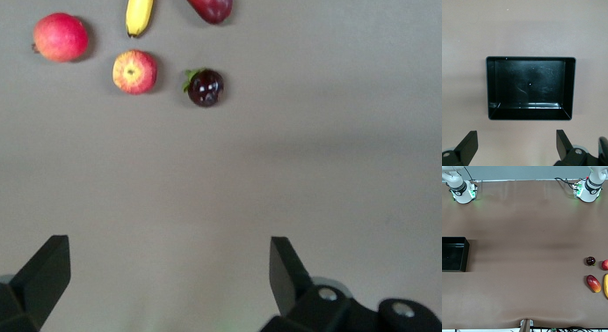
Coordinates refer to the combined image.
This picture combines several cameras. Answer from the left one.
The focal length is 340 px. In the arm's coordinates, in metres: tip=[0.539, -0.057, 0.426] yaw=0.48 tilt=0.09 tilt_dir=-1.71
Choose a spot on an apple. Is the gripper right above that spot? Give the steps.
Apple: at (135, 73)
Where the gripper would land: (197, 121)
Error right in the picture ≈ -0.092 m
Error up in the picture ≈ 0.086 m
Picture right, in the arm's axes = (cos(yaw), sin(yaw)) = (cos(0.48), sin(0.48)) = (0.887, 0.462)
Picture up, in the arm's axes = (-sin(yaw), cos(yaw)) = (-0.462, 0.887)
Move = error right · picture right + error up · picture up = -0.092 · (0.887, 0.462) + 0.086 · (-0.462, 0.887) = (-0.121, 0.034) m
Goal = tip + move = (0.539, -0.057) + (-0.121, 0.034) = (0.418, -0.023) m
Distance to move = √((-0.121)² + 0.034²) = 0.126 m
Lined up (within 0.02 m)? 0.126 ≥ 0.02, so no
